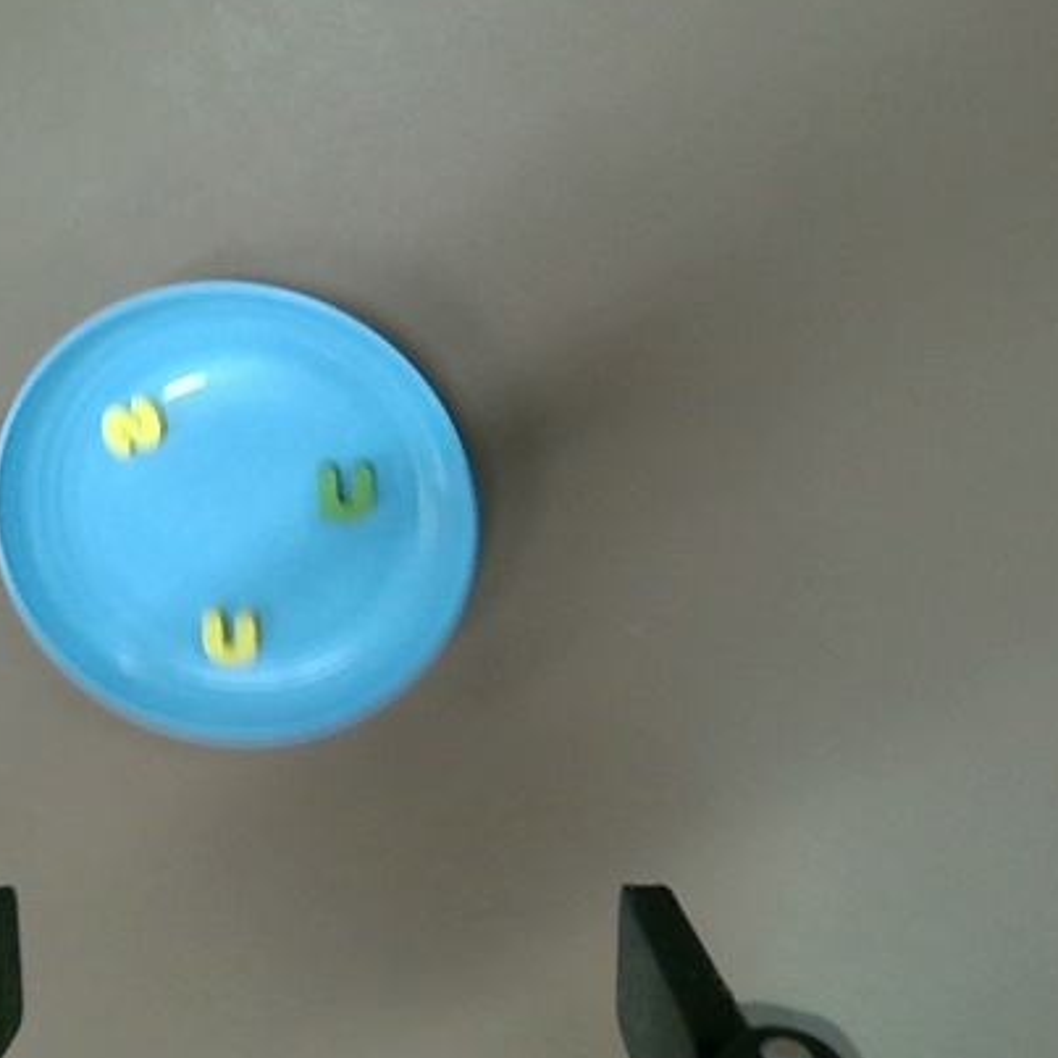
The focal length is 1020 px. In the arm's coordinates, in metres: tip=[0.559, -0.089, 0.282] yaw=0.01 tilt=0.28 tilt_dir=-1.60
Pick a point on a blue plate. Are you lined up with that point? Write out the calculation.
Blue plate: pixel (234, 500)
Where the gripper would land: (365, 433)
Gap right in the picture ~ -0.056 m
Gap up in the picture ~ -0.027 m
Picture right, in the arm's axes = (cos(yaw), sin(yaw)) = (cos(0.01), sin(0.01)) = (1.000, 0.010)
Picture up, in the arm's axes = (-sin(yaw), cos(yaw)) = (-0.010, 1.000)
Move = gap right * picture right + gap up * picture up = -0.056 * (1.000, 0.010) + (-0.027) * (-0.010, 1.000) = (-0.056, -0.028) m
New position = tip + move = (0.559, -0.089) + (-0.056, -0.028) = (0.503, -0.117) m
Length of the move = sqrt((-0.056)**2 + (-0.028)**2) = 0.063 m
Lined up (within 0.02 m)? 0.063 >= 0.02, so no
